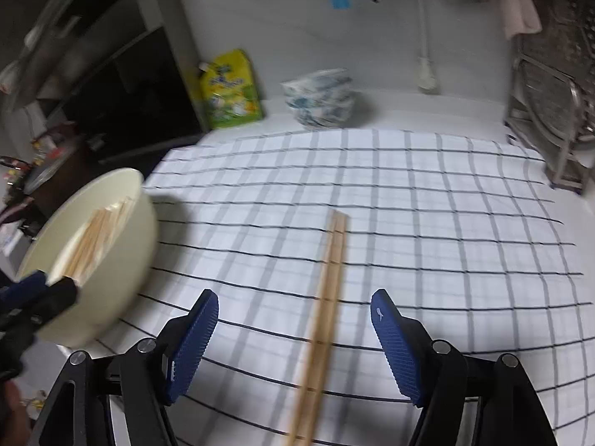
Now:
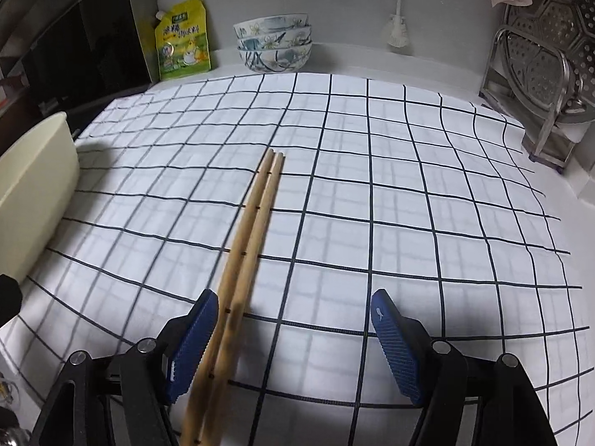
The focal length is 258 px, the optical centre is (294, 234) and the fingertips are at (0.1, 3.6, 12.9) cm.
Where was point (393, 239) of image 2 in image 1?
[436, 282]
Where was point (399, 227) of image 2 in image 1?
[439, 271]
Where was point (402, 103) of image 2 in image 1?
[437, 152]
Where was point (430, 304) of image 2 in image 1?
[461, 330]
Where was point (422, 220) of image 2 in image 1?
[457, 263]
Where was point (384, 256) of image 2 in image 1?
[429, 295]
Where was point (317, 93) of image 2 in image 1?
[365, 148]
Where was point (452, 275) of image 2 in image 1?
[479, 306]
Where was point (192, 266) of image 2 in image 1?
[288, 311]
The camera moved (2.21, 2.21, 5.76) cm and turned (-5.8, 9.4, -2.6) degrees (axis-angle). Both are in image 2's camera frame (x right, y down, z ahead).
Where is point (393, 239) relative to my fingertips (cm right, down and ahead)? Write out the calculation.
Match in image 1: (436, 282)
Lens distortion: too large to triangulate
Estimated depth ≈ 16.0 cm
Right of the camera ≈ 6.5 cm
Down from the camera ≈ 0.4 cm
Offset = (right, down, depth) - fingertips = (6.5, 0.4, 16.0) - (0.1, 3.6, 12.9) = (6.4, -3.2, 3.1) cm
Between the fingers? no
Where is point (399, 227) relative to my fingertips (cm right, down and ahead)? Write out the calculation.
Match in image 1: (439, 271)
Lens distortion: too large to triangulate
Estimated depth ≈ 16.6 cm
Right of the camera ≈ 7.1 cm
Down from the camera ≈ -0.5 cm
Offset = (right, down, depth) - fingertips = (7.1, -0.5, 16.6) - (0.1, 3.6, 12.9) = (7.0, -4.1, 3.7) cm
Between the fingers? no
